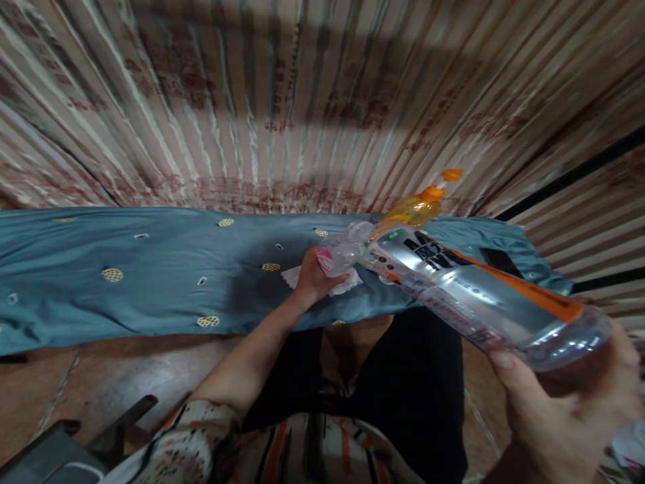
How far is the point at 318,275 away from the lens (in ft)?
1.227

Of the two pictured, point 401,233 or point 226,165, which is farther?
point 226,165

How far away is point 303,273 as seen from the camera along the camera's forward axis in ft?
1.258

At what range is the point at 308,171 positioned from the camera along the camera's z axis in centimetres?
103.5

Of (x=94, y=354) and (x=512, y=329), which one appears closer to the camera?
(x=512, y=329)

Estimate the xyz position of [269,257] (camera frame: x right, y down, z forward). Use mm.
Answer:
(-121, 48, 483)

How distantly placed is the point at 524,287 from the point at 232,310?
403mm

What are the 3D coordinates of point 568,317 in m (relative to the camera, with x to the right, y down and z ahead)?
(0.164, 0.067, 0.154)

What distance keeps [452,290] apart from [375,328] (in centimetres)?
81.0

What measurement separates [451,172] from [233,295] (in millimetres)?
483

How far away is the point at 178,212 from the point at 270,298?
0.369 metres

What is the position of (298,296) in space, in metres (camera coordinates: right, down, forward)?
(-0.040, 0.120, 0.348)

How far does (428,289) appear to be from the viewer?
204mm

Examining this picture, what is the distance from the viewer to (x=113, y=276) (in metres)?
0.376

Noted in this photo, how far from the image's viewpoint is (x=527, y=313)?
6.38 inches

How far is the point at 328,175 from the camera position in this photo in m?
1.044

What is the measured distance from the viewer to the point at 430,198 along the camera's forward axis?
41.3 cm

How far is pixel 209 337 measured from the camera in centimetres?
73.7

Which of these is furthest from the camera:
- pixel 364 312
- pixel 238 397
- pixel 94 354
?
pixel 94 354

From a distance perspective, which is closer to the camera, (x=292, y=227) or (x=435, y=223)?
(x=292, y=227)

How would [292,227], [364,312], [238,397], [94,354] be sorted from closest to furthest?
[238,397] < [364,312] < [292,227] < [94,354]

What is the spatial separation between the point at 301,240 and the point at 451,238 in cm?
43.5

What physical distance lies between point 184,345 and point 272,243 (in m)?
0.603
